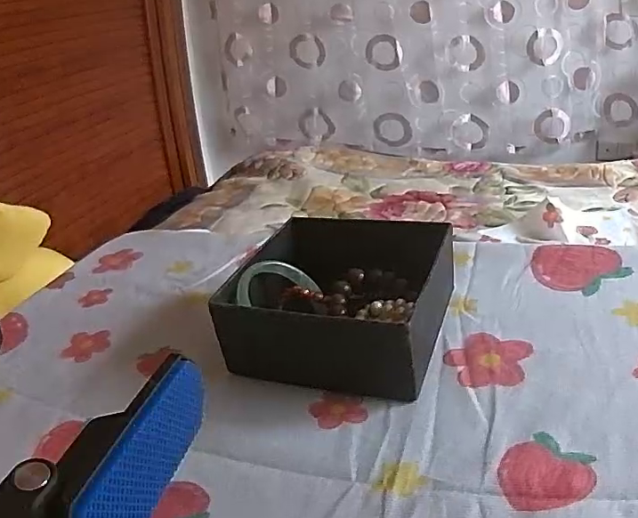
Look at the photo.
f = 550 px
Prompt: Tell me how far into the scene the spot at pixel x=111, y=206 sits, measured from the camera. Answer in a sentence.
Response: The spot at pixel x=111, y=206 sits 125.1 centimetres from the camera.

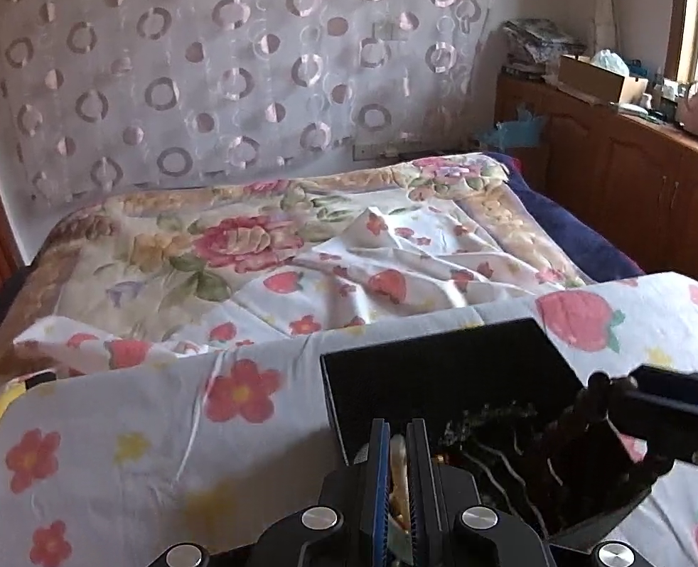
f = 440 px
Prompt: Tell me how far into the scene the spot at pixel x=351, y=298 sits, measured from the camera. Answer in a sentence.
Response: The spot at pixel x=351, y=298 sits 77.4 centimetres from the camera.

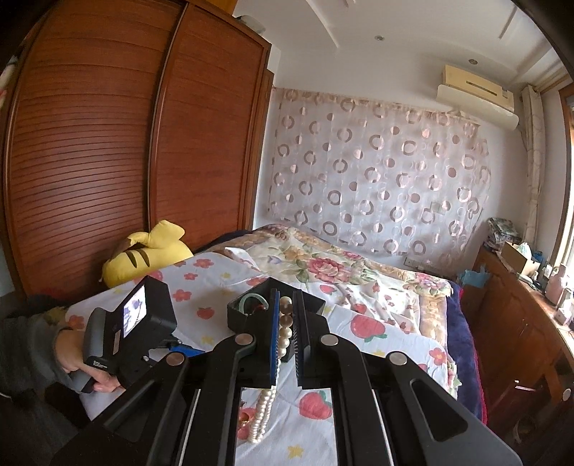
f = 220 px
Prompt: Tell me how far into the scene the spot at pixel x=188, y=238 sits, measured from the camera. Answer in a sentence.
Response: The spot at pixel x=188, y=238 sits 114.1 centimetres from the camera.

